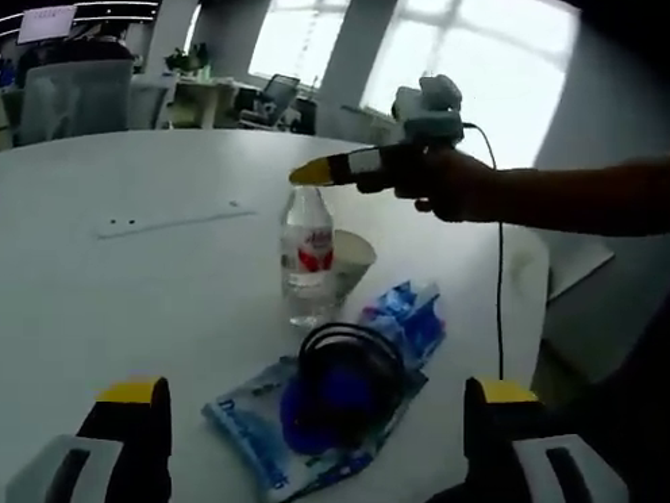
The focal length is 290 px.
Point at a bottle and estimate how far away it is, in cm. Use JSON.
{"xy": [307, 221], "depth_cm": 27.4}
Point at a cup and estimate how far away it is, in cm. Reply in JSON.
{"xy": [354, 254], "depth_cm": 36.9}
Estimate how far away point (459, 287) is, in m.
0.495
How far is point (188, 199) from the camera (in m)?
0.479
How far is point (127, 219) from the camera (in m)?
0.385
